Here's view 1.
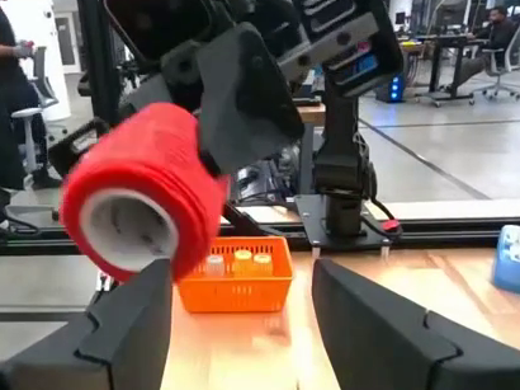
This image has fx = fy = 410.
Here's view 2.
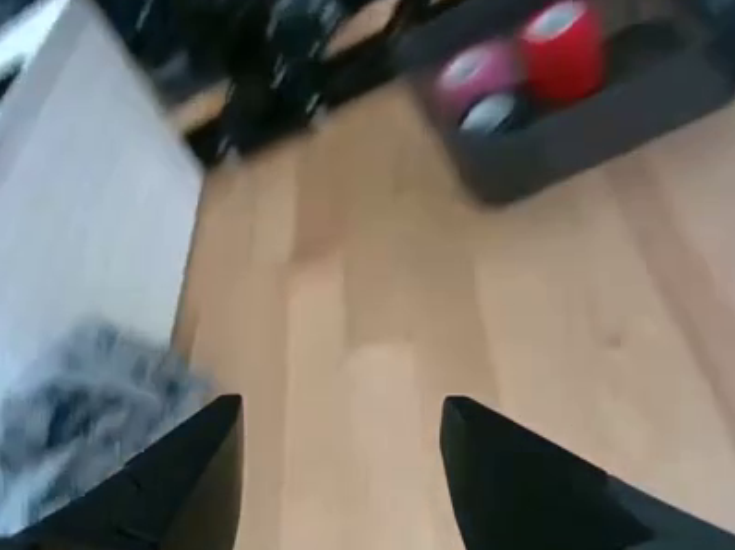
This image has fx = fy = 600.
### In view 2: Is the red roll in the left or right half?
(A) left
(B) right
B

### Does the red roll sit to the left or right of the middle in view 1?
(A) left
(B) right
A

